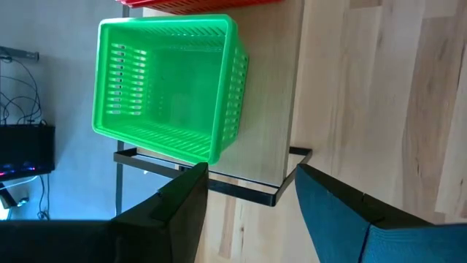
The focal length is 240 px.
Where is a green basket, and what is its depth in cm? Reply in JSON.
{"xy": [171, 71], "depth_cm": 26.6}
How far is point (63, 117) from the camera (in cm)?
226.6
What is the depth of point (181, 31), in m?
0.209
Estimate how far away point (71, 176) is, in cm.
228.1
